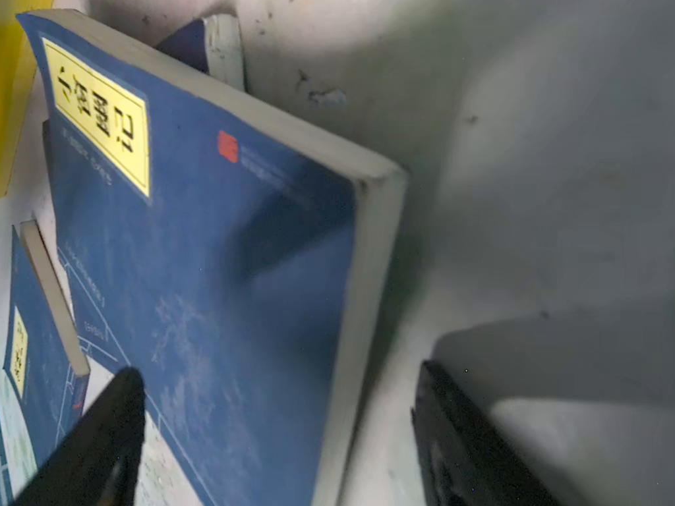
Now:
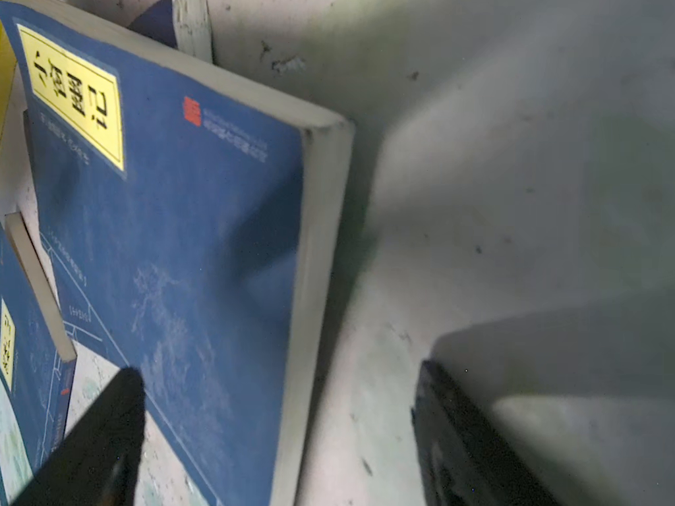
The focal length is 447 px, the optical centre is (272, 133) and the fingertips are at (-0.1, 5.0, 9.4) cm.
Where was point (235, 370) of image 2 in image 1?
[266, 417]
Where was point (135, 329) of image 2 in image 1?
[155, 358]
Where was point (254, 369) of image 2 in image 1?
[286, 421]
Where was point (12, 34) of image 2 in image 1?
[37, 48]
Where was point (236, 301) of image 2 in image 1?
[270, 350]
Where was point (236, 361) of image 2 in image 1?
[267, 409]
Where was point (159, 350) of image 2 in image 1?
[181, 384]
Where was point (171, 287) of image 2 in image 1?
[197, 322]
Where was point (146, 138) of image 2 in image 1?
[175, 167]
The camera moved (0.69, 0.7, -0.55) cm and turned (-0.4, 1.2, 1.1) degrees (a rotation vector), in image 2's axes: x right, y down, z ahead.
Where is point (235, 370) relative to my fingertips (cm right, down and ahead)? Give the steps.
Match in image 1: (266, 417)
Lens distortion: small
With the camera's turn undone = (266, 417) rotated by (0.4, -1.2, -1.1) degrees = (262, 413)
Disparity in y = 413 − 370 = 43 px
Pixels from centre = 413 − 133 = 280 px
Depth = (focal length × move down − pixels from centre × move ahead) / disparity = (447 × 0.7 − 280 × (-0.55)) / 43 = (312.9 − (-154)) / 43 = 466.9 / 43 = 10.9 cm
Right of the camera ≈ -0.9 cm
Down from the camera ≈ 5.4 cm
From the fingertips = (right, down, depth) − fingertips = (-0.9, 5.4, 10.9) − (-0.1, 5.0, 9.4) = (-0.8, 0.4, 1.5) cm
Between the fingers? maybe
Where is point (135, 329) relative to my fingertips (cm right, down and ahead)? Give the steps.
Match in image 1: (155, 358)
Lens distortion: small
With the camera's turn undone = (155, 358) rotated by (0.4, -1.2, -1.1) degrees = (150, 358)
Disparity in y = 358 − 329 = 29 px
Pixels from centre = 358 − 133 = 225 px
Depth = (focal length × move down − pixels from centre × move ahead) / disparity = (447 × 0.7 − 225 × (-0.55)) / 29 = (312.9 − (-123.75)) / 29 = 436.65 / 29 = 15.1 cm
Right of the camera ≈ -4.6 cm
Down from the camera ≈ 6.2 cm
From the fingertips = (right, down, depth) − fingertips = (-4.6, 6.2, 15.1) − (-0.1, 5.0, 9.4) = (-4.5, 1.2, 5.7) cm
Between the fingers? no
